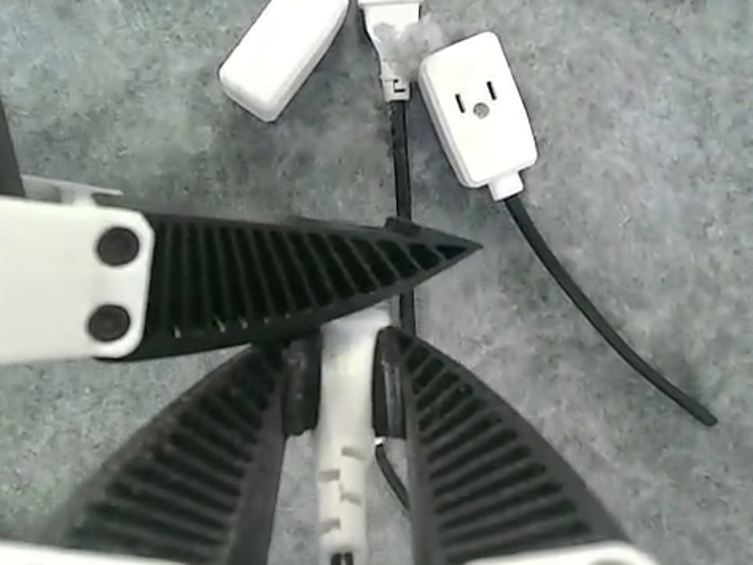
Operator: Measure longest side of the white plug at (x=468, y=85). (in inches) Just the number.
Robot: 2.2
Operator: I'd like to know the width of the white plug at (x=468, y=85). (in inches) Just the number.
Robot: 1.2
